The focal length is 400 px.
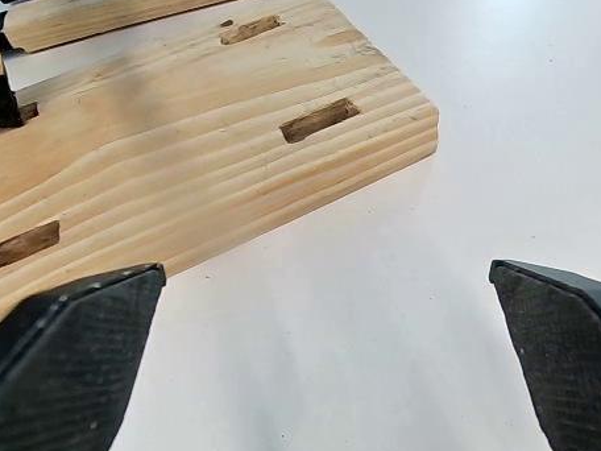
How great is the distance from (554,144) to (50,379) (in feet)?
0.733

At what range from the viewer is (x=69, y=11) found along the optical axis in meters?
0.304

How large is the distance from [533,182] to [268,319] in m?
0.139

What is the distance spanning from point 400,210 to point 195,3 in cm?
23.2

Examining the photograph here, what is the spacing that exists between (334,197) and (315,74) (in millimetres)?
66

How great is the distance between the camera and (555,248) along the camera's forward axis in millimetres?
166

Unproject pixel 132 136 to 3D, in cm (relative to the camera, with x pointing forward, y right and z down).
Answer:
(20.2, -8.0, -4.2)

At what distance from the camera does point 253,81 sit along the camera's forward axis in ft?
0.705

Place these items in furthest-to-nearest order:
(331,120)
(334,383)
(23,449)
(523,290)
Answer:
(331,120) → (334,383) → (523,290) → (23,449)

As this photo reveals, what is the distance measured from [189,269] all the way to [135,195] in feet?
0.129

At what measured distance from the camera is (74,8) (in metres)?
0.305

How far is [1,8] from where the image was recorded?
0.360 metres

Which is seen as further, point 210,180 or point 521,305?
point 210,180

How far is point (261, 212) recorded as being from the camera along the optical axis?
7.19 inches

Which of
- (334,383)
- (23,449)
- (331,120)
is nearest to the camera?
(23,449)

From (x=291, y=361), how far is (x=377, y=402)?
0.036 meters

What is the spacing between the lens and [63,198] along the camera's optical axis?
185 millimetres

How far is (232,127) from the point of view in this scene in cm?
19.7

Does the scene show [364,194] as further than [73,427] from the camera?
Yes

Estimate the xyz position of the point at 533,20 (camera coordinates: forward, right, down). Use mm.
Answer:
(256, 148, -129)

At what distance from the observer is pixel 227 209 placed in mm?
174

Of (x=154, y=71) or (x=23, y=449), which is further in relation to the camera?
(x=154, y=71)

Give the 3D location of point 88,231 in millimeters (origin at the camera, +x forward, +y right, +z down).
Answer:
(173, -88, 3)
